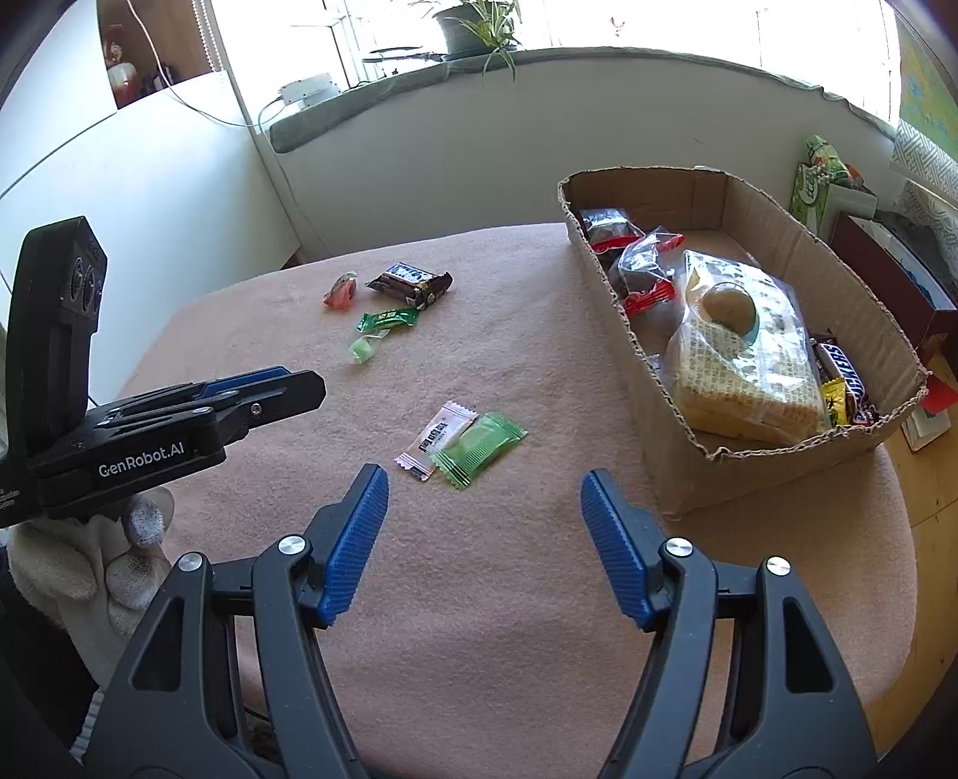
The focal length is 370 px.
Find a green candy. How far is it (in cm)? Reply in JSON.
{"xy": [494, 434], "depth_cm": 18.9}
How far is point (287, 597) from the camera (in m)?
0.056
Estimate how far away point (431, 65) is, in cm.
47.8
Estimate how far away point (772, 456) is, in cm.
8.9
